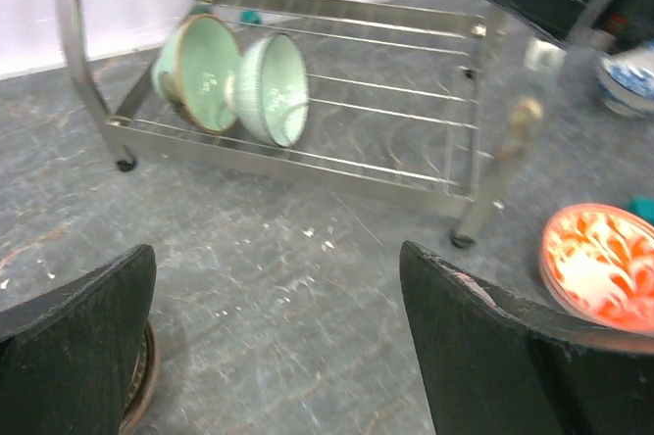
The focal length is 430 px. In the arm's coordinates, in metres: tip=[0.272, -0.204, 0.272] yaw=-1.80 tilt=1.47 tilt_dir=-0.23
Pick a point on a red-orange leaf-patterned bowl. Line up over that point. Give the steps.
Red-orange leaf-patterned bowl: at (613, 267)
Spot straight below the gripper: (283, 389)
Offset right in the picture ≈ 0.309 m
Offset up in the picture ≈ 0.097 m
Picture right, in the arm's axes = (cos(yaw), sin(yaw)) = (cos(-1.80), sin(-1.80)) = (-0.227, -0.974)
Picture up, in the arm's axes = (-sin(yaw), cos(yaw)) = (0.974, -0.227)
Move = offset right × picture right + offset up × picture up = 0.309 × (-0.227, -0.974) + 0.097 × (0.974, -0.227) = (0.024, -0.323) m
New position = tip + move = (0.272, -0.204) + (0.024, -0.323) = (0.296, -0.527) m
Distance to move = √(0.024² + (-0.323)²) = 0.324 m
Lined up before moving (within 0.02 m)? 0.324 ≥ 0.02, so no
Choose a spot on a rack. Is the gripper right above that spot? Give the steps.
Rack: at (388, 150)
Spot straight below the gripper: (283, 389)
Offset right in the picture ≈ 0.126 m
Offset up in the picture ≈ 0.258 m
Picture right, in the arm's axes = (cos(yaw), sin(yaw)) = (cos(-1.80), sin(-1.80)) = (-0.227, -0.974)
Picture up, in the arm's axes = (-sin(yaw), cos(yaw)) = (0.974, -0.227)
Move = offset right × picture right + offset up × picture up = 0.126 × (-0.227, -0.974) + 0.258 × (0.974, -0.227) = (0.223, -0.181) m
New position = tip + move = (0.272, -0.204) + (0.223, -0.181) = (0.495, -0.385) m
Distance to move = √(0.223² + (-0.181)²) = 0.287 m
Lined up (within 0.02 m)? 0.287 ≥ 0.02, so no
